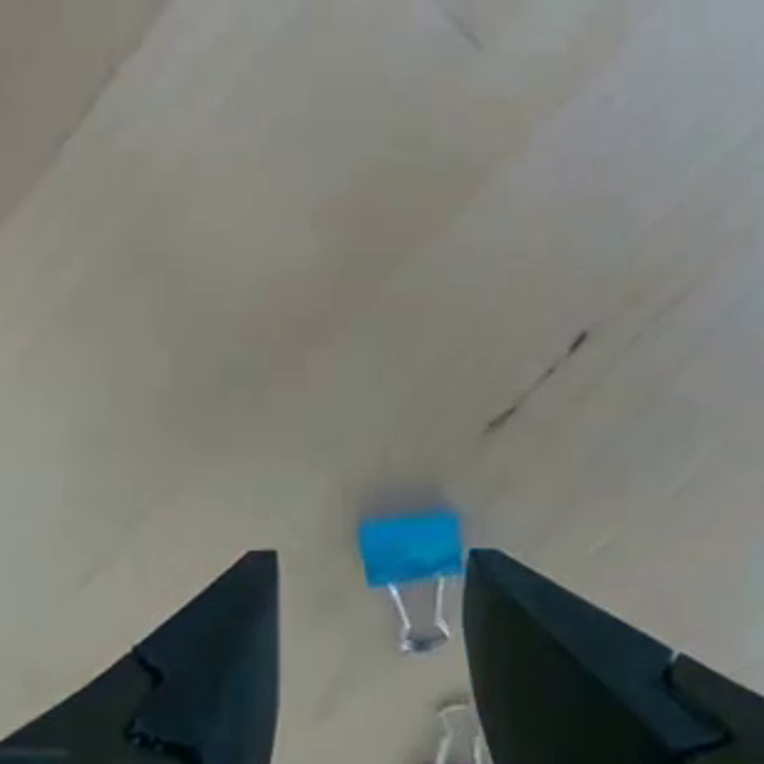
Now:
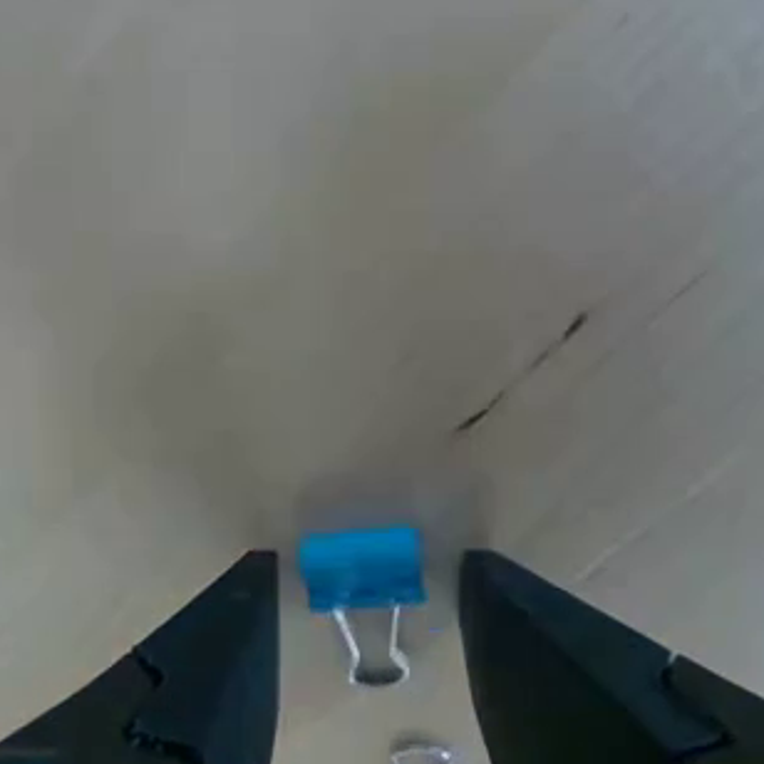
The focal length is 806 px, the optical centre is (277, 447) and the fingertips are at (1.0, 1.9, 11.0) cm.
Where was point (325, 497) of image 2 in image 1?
[375, 489]
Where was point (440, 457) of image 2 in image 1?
[472, 453]
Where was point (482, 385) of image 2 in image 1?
[502, 394]
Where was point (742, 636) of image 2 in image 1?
[722, 598]
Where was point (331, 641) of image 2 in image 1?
[385, 612]
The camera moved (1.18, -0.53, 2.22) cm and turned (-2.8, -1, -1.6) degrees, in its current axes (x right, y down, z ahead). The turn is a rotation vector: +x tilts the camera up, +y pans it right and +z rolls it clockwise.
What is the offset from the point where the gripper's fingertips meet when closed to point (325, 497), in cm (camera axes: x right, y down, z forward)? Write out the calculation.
Same point in image 1: (375, 489)
Lens distortion: small
With the camera's turn undone = (375, 489) rotated by (2.8, 1, 1.6) degrees = (388, 453)
Parallax in x = 388 - 325 = 63 px
Pixels from centre = 388 - 277 = 111 px
Depth = (focal length * move right - pixels from centre * move ahead) / parallax = (806 * 1.18 - 111 * 2.22) / 63 = (951.08 - 246.42) / 63 = 704.66 / 63 = 11.2 cm
Right of the camera = (x - centre x) * depth / focal length = (325 - 277) * 11.2 / 806 = 0.7 cm
Down from the camera = (y - centre y) * depth / focal length = (497 - 447) * 11.2 / 806 = 0.7 cm
Offset = (right, down, depth) - fingertips = (0.7, 0.7, 11.2) - (1.0, 1.9, 11.0) = (-0.3, -1.2, 0.2) cm
If I closed now, would that point be between the fingertips? maybe
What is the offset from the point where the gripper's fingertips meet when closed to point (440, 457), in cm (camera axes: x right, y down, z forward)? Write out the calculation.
Same point in image 1: (472, 453)
Lens distortion: small
With the camera's turn undone = (472, 453) rotated by (2.8, 1, 1.6) degrees = (487, 419)
Parallax in x = 487 - 440 = 47 px
Pixels from centre = 487 - 277 = 210 px
Depth = (focal length * move right - pixels from centre * move ahead) / parallax = (806 * 1.18 - 210 * 2.22) / 47 = (951.08 - 466.2) / 47 = 484.88 / 47 = 10.3 cm
Right of the camera = (x - centre x) * depth / focal length = (440 - 277) * 10.3 / 806 = 2.1 cm
Down from the camera = (y - centre y) * depth / focal length = (457 - 447) * 10.3 / 806 = 0.1 cm
Offset = (right, down, depth) - fingertips = (2.1, 0.1, 10.3) - (1.0, 1.9, 11.0) = (1.1, -1.8, -0.7) cm
If I closed now, would that point be between the fingertips? no
